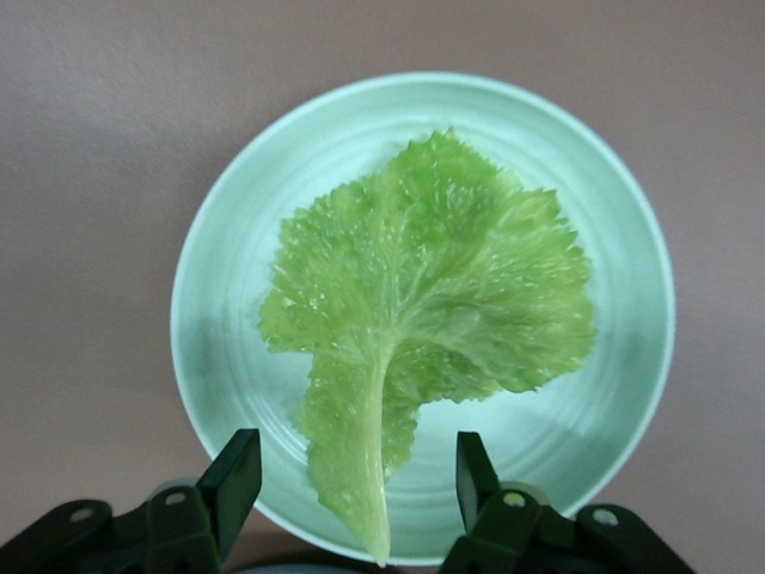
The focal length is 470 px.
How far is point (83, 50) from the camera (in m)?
0.184
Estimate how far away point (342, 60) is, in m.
0.189
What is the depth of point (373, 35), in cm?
18.7
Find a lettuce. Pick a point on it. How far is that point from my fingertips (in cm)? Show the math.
Where the fingertips would meet: at (357, 467), depth ~ 16.4 cm
Lettuce: at (430, 288), depth ~ 18.5 cm
Forward = object depth - fingertip depth = 18.5 - 16.4 = 2.1 cm
Right of the fingertips ~ 2.8 cm
Down from the fingertips ~ -6.4 cm
Straight-line distance = sqrt(forward**2 + right**2 + down**2) = sqrt(2.1**2 + 2.8**2 + (-6.4)**2) = 7.3 cm
